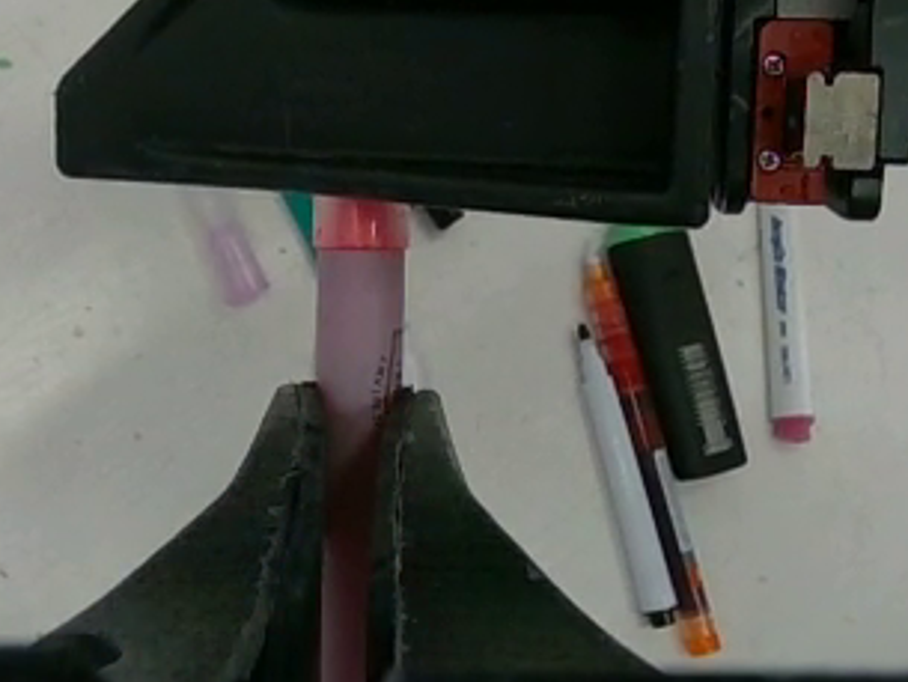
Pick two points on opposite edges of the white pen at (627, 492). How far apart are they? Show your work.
Actual span ≈ 8.9 cm
Opposite edges: (584, 325), (662, 628)
Span in the image = √((662 - 584)² + (628 - 325)²) = 313 px
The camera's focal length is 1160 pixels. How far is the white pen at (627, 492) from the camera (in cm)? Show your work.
Distance = focal length · actual span / span in the image = 1160 · 8.9 / 313 = 33.0 cm
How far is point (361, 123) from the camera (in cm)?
13.4
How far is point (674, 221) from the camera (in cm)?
11.5
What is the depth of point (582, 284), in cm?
35.7
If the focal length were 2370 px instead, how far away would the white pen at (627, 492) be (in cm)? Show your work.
Distance = focal length · actual span / span in the image = 2370 · 8.9 / 313 = 67.4 cm
